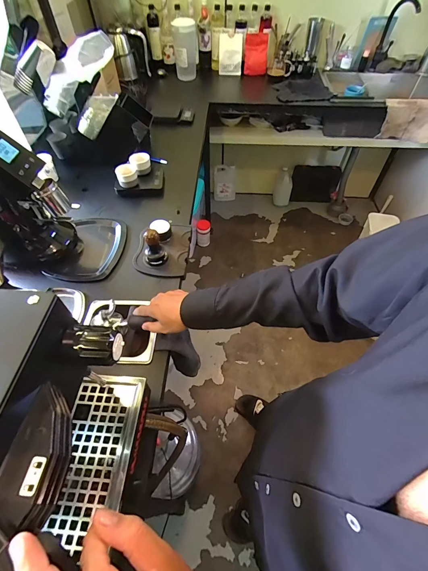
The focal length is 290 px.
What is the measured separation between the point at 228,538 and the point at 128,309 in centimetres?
112.5

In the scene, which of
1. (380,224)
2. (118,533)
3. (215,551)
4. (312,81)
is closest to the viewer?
(118,533)

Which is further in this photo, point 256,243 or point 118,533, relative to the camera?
point 256,243

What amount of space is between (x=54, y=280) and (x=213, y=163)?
1.788 metres

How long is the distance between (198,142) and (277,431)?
4.993 ft

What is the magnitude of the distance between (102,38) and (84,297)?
746mm

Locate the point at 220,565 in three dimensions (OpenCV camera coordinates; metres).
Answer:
(0.026, 1.110, 1.140)

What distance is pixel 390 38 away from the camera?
5.444 feet

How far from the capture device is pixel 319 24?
1.516 metres

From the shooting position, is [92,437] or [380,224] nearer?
[92,437]

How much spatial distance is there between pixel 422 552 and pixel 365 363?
12.9 cm

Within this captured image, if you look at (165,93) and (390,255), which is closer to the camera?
(390,255)

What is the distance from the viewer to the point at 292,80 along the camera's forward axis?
161.6 centimetres

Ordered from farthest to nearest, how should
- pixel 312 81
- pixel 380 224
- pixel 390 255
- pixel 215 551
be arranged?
pixel 380 224 > pixel 312 81 > pixel 215 551 > pixel 390 255

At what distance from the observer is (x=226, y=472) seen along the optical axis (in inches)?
52.59

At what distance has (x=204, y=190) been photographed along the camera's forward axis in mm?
2034

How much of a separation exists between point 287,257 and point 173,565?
208.9 cm

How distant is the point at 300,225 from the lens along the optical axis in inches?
92.80

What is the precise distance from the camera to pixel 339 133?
1.677 meters

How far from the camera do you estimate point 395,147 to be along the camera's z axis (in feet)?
5.644

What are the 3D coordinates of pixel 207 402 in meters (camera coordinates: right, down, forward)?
(-0.035, 0.614, 1.506)

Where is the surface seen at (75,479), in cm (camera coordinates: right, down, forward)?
(-20.7, 29.0, 43.0)

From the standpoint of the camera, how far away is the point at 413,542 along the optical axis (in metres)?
0.169
